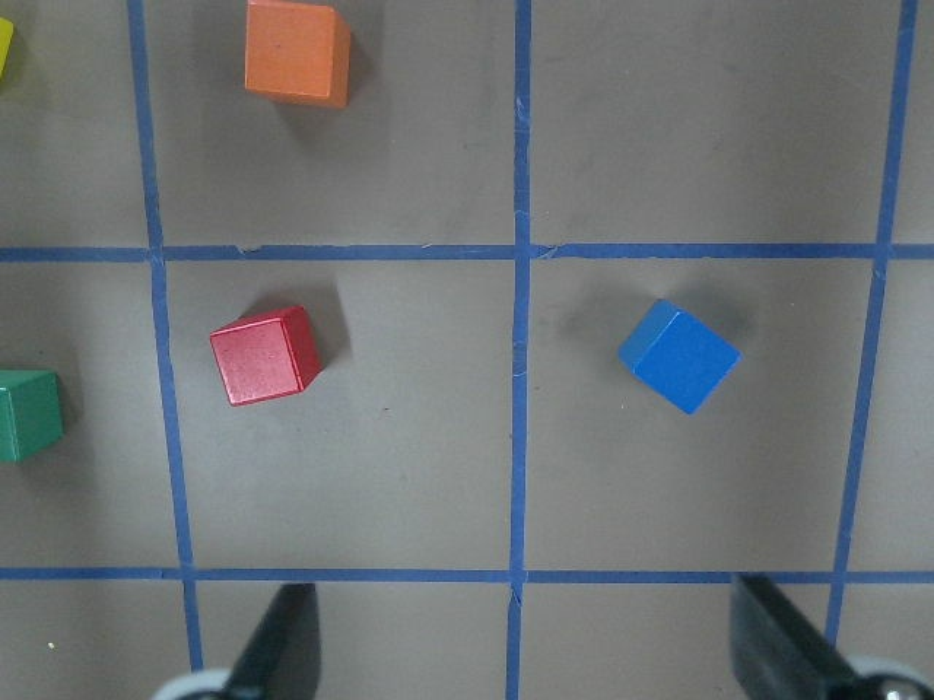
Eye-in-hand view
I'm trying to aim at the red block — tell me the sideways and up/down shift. 139 mm left, then 27 mm up
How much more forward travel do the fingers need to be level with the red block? Roughly 263 mm
